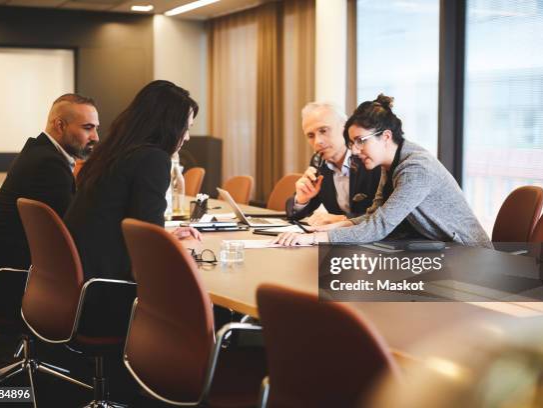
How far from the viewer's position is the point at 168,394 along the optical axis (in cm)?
237

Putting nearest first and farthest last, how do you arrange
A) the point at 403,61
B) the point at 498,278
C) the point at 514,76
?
the point at 498,278 < the point at 514,76 < the point at 403,61

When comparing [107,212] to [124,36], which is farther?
[124,36]

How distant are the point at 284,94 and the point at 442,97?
10.3 feet

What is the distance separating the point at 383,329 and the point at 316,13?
6.49 m

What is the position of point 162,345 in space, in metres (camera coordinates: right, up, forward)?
(-0.34, -0.44, 2.42)

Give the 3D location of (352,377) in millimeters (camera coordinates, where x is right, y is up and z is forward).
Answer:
(158, -337, 1531)

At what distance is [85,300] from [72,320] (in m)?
0.09

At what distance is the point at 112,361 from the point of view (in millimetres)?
4316

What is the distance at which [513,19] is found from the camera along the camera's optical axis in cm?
644

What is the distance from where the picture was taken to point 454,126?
284 inches

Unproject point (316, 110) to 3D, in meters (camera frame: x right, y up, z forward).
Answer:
(0.25, 0.50, 4.24)

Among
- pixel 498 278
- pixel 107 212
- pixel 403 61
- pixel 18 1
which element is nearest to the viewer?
pixel 498 278

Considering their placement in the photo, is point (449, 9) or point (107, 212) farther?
point (449, 9)

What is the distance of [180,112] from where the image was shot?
10.4 ft

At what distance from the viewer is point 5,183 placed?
3.70 m

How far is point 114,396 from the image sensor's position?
12.3ft

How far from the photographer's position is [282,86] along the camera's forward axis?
9.98 metres

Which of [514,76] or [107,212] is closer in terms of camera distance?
[107,212]

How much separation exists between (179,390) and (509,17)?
16.9 feet

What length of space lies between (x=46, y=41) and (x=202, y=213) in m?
7.77

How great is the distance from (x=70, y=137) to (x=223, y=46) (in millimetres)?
7680

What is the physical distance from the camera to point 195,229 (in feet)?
11.6
